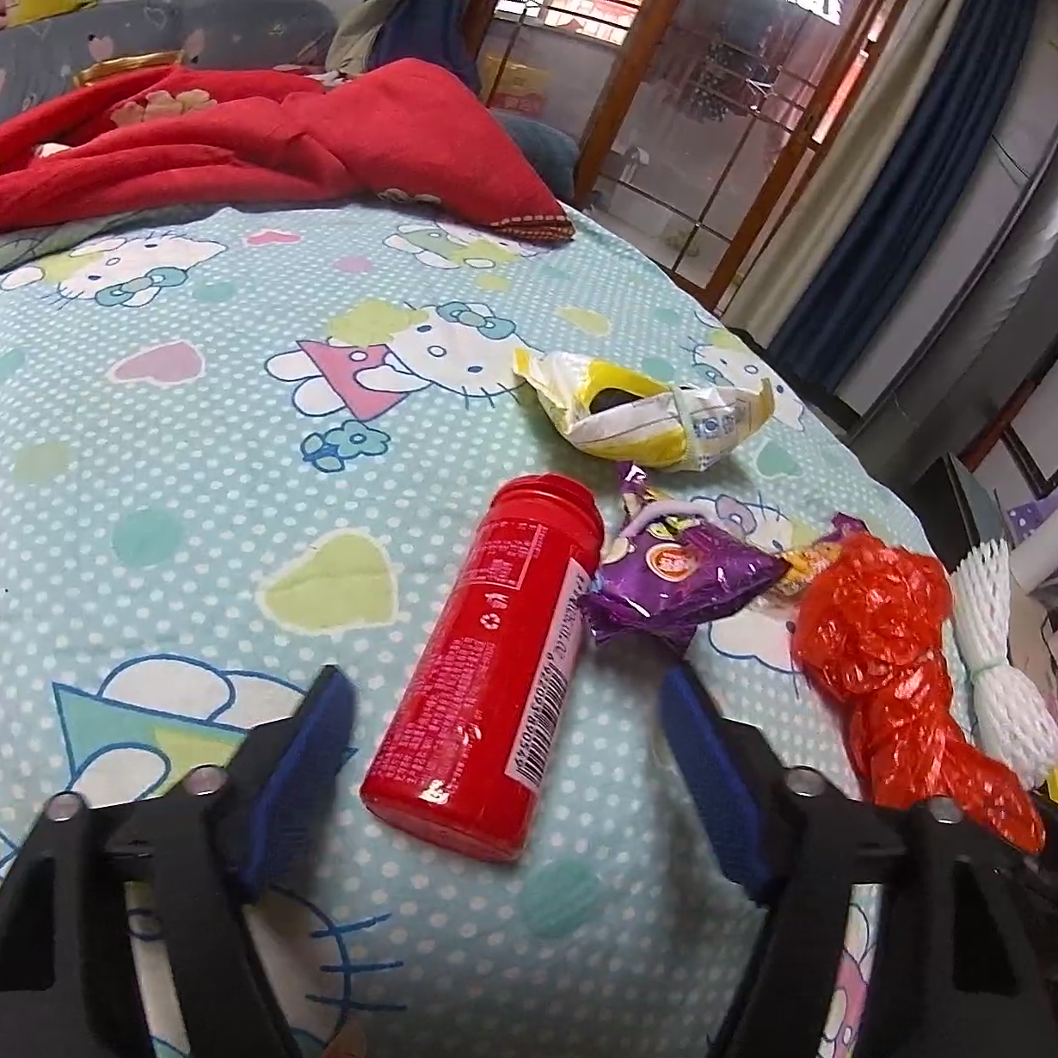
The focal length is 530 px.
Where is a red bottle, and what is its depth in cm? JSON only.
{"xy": [458, 762], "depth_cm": 9.2}
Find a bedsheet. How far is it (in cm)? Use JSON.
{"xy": [129, 471], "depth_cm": 13.2}
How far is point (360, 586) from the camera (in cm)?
13.6
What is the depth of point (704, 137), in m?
1.624
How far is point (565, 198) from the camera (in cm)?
194.4
